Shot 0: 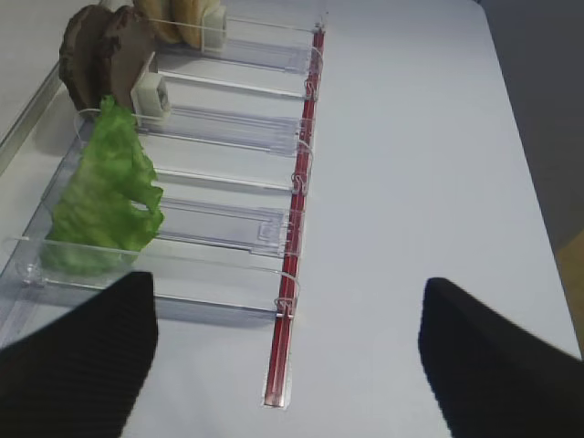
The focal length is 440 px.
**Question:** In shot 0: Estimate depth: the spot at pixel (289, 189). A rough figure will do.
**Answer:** About 360 mm.

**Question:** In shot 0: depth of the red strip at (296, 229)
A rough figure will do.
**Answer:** I'd estimate 338 mm.

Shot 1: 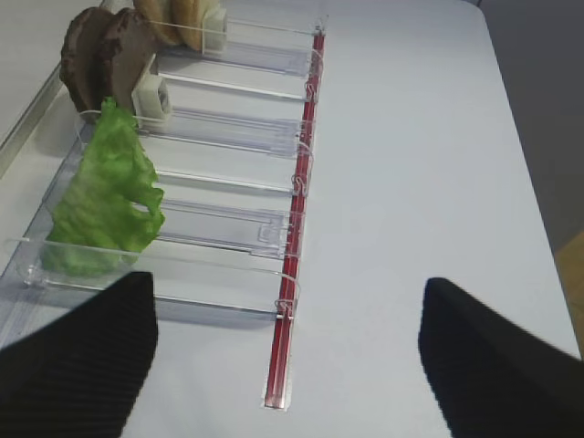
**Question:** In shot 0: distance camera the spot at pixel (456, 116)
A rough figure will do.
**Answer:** 432 mm or so.

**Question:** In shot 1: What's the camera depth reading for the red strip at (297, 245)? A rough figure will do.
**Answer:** Looks like 331 mm.

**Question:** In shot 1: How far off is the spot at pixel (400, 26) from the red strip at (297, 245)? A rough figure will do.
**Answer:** approx 325 mm

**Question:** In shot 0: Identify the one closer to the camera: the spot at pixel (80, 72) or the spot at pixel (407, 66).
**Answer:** It looks like the spot at pixel (80, 72) is nearer.

